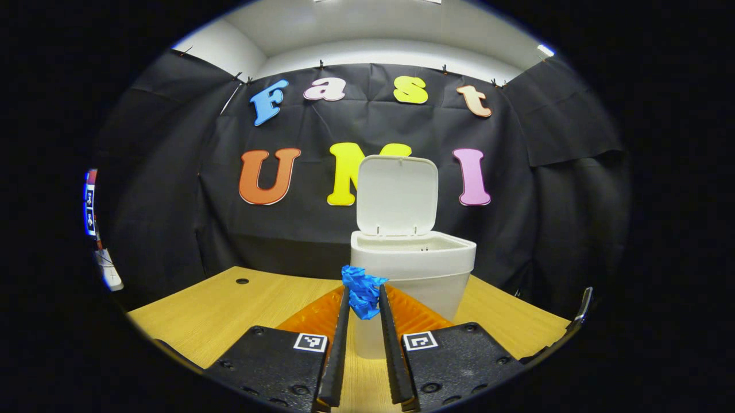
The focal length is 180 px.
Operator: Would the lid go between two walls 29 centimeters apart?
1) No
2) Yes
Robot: 2
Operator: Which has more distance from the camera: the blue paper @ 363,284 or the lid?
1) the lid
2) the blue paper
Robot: 1
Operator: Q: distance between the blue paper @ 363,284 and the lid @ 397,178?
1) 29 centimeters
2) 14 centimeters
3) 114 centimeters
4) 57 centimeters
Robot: 1
